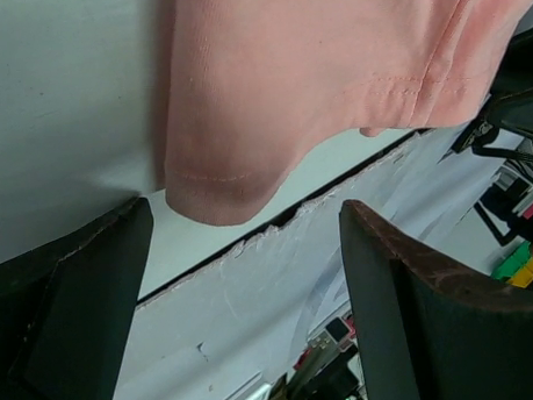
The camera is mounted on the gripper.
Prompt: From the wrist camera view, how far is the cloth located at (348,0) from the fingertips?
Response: 2.9 inches

